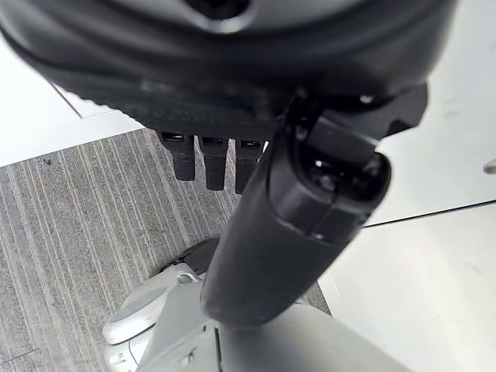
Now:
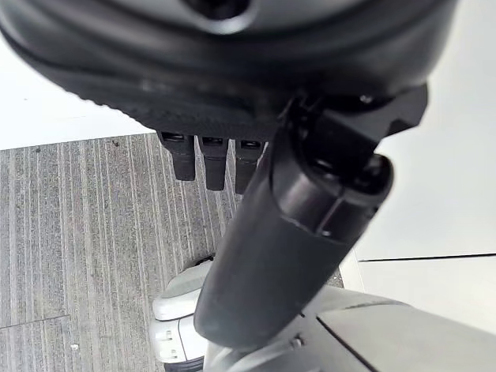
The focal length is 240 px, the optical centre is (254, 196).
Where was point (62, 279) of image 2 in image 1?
[22, 315]
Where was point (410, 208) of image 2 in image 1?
hidden
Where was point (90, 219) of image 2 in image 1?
[37, 247]
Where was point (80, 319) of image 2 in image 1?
[51, 350]
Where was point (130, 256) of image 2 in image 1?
[90, 277]
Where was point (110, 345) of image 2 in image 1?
[89, 368]
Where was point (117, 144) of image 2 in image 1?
[49, 163]
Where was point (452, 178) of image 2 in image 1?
hidden
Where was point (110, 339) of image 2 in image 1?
[87, 362]
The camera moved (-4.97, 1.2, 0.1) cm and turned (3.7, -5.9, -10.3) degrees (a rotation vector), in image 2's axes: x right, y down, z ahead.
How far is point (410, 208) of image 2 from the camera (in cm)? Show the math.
In image 1: hidden, so can't triangulate
Depth ≈ 35.9 cm
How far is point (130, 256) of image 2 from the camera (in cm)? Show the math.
In image 1: (90, 277)
Lens distortion: small
Corrected for the turn = (90, 277) rotated by (-3.7, 5.9, 10.3) degrees = (109, 261)
Disparity in x = 109 − 130 = -21 px
Pixels from centre = 109 − 254 = -145 px
Depth = (focal length × move right − pixels from centre × move ahead) / disparity = (240 × (-4.97) − (-145) × 0.1) / (-21) = (-1192.8 − (-14.5)) / (-21) = -1178.3 / (-21) = 56.1 cm
